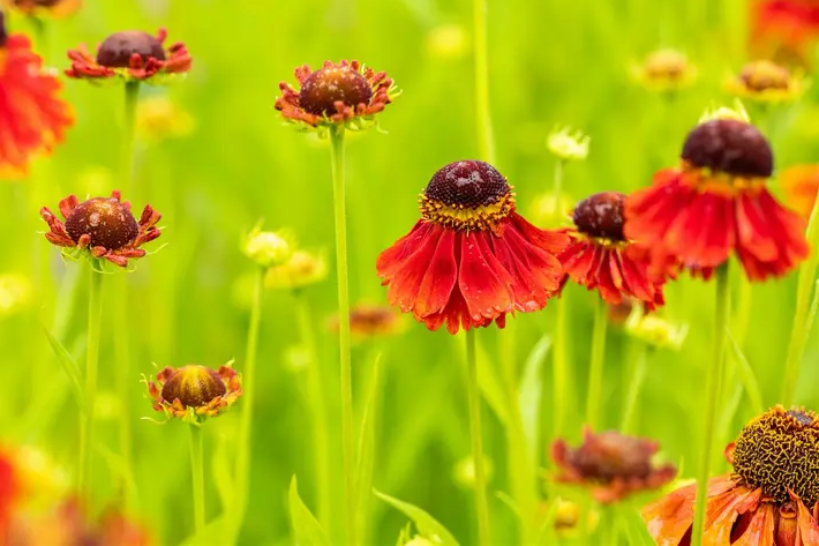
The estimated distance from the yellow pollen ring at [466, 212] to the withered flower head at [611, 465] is 3.6 inches.
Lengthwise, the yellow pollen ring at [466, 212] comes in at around 0.8 inches.
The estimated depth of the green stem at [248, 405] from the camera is 17.3 inches.
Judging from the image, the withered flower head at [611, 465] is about 0.9 inches long.
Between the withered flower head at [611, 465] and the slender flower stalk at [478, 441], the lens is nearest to the withered flower head.
